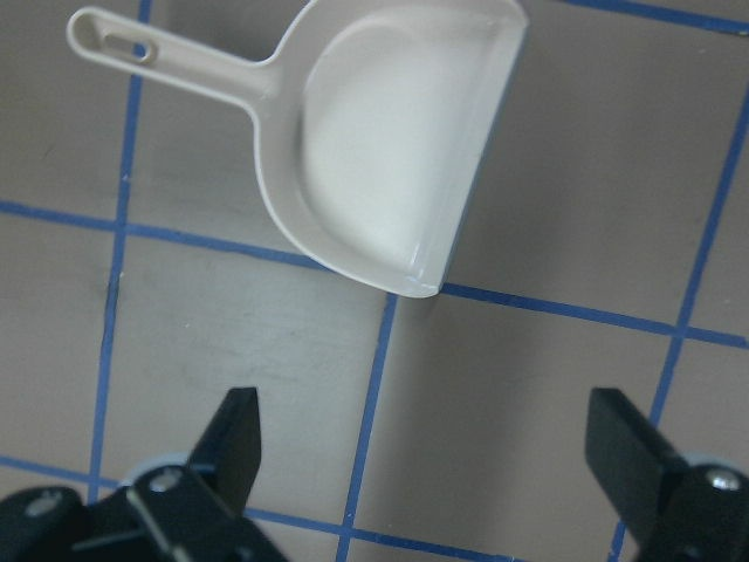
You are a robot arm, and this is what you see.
How far back from the lens is the dustpan?
16.9 inches
tell me up or down in the wrist image to point at the dustpan
Up
Is the dustpan on the gripper's right or left side?
Left
